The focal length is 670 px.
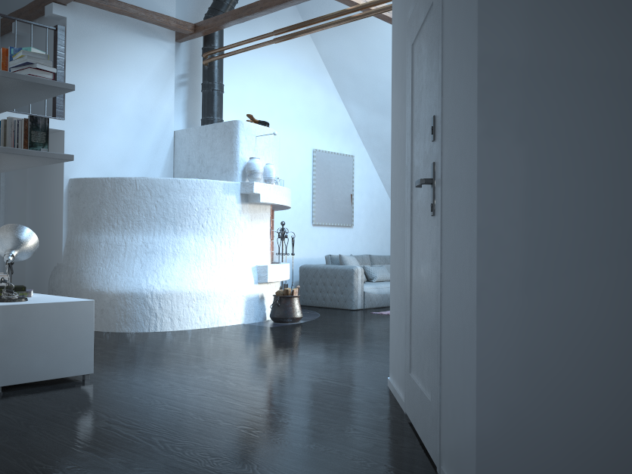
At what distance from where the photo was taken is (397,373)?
3.83 meters

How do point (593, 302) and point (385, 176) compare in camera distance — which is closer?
point (593, 302)

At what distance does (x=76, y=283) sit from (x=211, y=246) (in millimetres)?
1428

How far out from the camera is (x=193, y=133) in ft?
26.8

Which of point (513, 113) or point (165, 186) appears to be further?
point (165, 186)

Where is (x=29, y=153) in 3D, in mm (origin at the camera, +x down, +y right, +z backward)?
(-501, -1709, -4056)

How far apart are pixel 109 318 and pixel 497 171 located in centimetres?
556

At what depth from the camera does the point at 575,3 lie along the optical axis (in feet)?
5.84

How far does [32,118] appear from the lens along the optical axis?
417 cm

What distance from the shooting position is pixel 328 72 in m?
10.8

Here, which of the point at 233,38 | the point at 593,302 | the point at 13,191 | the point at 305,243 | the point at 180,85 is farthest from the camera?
the point at 305,243

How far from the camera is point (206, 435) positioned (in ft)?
10.0

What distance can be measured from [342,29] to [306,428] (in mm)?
7995

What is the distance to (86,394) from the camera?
12.8ft

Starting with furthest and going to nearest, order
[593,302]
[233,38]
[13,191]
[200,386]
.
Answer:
1. [233,38]
2. [13,191]
3. [200,386]
4. [593,302]

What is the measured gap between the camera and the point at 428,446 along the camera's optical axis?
2.75 metres

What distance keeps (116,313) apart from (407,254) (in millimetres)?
4197

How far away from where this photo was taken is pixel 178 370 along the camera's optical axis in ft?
15.3

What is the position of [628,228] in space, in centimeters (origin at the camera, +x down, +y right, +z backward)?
(-2, 79, -167)

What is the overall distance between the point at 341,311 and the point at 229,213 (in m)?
2.36

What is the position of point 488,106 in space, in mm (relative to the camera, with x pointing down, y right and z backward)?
(-385, 508, -1954)

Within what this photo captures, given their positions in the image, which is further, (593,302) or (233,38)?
(233,38)

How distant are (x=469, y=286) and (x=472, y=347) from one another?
188mm
